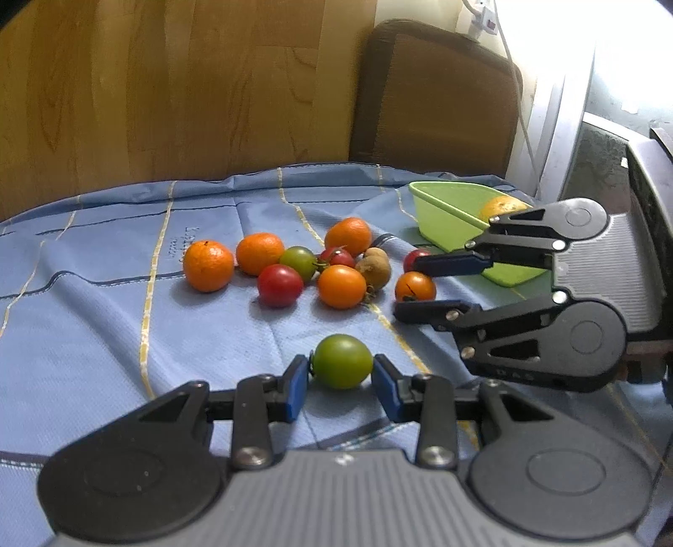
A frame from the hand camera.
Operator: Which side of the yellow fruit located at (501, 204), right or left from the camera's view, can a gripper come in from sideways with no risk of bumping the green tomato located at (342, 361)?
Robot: Right.
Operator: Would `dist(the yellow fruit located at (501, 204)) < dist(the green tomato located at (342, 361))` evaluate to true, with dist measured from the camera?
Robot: No.
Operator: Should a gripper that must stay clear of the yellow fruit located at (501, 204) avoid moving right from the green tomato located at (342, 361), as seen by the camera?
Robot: Yes.
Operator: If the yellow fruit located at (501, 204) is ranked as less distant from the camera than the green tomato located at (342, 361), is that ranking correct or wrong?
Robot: Wrong.
